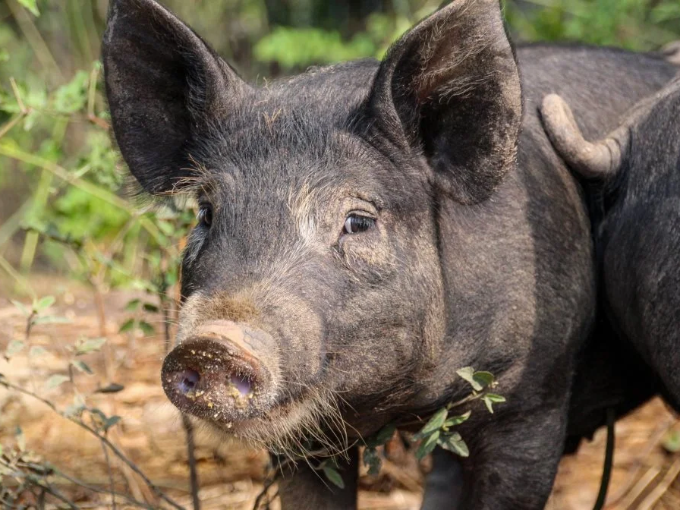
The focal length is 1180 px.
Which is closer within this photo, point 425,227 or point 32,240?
point 425,227

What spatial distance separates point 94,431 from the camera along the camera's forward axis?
4.19 m

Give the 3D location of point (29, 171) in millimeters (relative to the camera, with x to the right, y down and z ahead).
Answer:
(-2120, -567, 8010)

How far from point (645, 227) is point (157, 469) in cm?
263

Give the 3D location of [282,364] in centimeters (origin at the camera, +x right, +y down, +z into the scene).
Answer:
(-16, 30, 323)

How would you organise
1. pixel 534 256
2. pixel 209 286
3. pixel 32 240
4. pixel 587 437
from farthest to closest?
pixel 32 240
pixel 587 437
pixel 534 256
pixel 209 286

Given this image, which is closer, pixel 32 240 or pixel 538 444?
pixel 538 444

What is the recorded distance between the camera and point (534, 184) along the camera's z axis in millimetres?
4206

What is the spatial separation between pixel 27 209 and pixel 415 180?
16.2 feet

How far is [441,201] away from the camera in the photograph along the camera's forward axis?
3928 mm

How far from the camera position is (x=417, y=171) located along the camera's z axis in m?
3.83

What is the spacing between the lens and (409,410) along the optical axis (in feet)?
13.1

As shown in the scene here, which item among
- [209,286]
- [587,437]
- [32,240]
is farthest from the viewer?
[32,240]

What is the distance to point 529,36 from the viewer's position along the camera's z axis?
7.84 metres

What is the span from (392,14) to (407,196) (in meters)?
6.46

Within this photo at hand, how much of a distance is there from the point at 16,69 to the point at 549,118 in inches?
230

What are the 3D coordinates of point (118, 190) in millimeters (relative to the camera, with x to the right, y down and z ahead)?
(-923, -268, 4912)

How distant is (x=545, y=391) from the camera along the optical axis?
4.14 m

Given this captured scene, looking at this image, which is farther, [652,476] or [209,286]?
[652,476]

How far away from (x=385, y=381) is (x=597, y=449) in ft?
9.79

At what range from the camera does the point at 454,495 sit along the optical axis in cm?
495

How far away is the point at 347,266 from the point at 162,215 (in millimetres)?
1169

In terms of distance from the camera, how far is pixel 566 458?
6.17 metres
